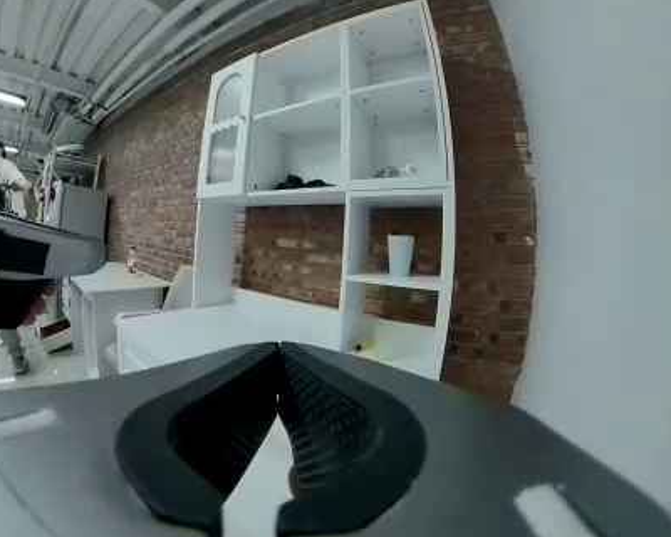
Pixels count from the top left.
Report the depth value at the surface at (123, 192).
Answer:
1.93 metres
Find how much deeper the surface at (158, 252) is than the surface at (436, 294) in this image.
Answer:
0.70 metres
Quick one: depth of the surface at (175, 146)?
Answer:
1.53 metres
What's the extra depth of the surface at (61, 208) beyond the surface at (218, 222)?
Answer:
0.45 metres
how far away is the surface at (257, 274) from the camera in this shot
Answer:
1.27 metres
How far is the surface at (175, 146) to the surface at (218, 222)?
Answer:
1.04 metres
